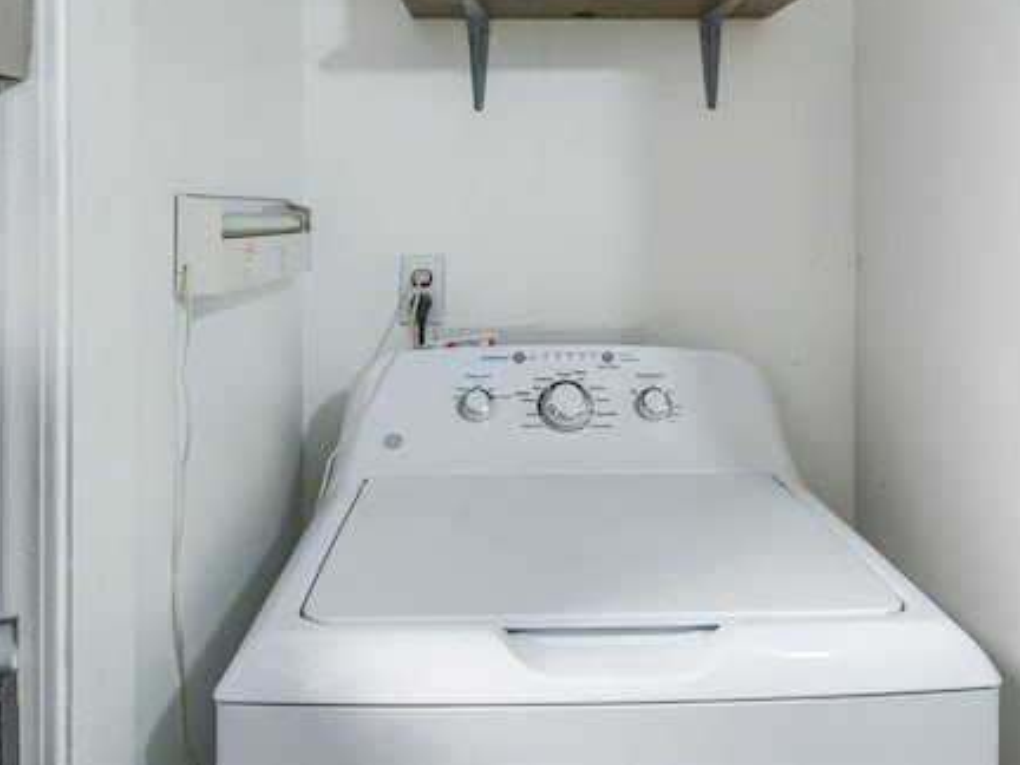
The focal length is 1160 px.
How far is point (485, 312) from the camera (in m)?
1.758
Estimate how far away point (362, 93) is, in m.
1.745
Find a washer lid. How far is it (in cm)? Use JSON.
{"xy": [591, 556], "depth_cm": 122.1}
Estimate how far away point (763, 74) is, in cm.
178.7
